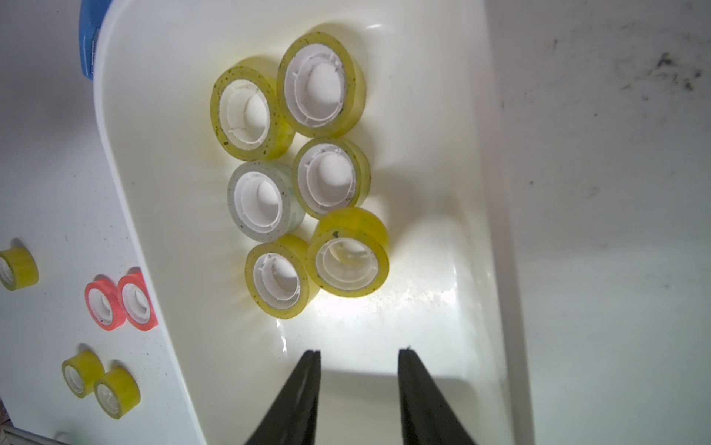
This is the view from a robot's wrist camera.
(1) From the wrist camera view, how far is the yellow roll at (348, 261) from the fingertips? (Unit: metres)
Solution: Approx. 0.059 meters
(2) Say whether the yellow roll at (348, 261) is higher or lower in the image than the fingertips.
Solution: Higher
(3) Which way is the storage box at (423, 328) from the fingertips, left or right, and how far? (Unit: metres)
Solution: 0.041 meters right
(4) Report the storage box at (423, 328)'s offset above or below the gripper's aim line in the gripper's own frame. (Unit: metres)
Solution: 0.036 meters down
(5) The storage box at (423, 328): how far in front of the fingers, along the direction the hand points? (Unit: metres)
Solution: Approx. 0.047 meters
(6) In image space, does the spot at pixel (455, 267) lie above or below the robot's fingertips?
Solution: Above
